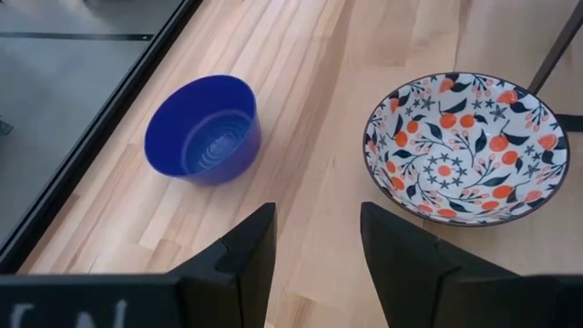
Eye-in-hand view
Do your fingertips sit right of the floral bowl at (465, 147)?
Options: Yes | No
No
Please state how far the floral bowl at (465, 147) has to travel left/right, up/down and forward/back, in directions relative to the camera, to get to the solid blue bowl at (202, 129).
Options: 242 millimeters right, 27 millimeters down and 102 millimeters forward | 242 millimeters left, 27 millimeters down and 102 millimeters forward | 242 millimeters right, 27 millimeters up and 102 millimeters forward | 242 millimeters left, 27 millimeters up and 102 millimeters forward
242 millimeters left, 27 millimeters up and 102 millimeters forward
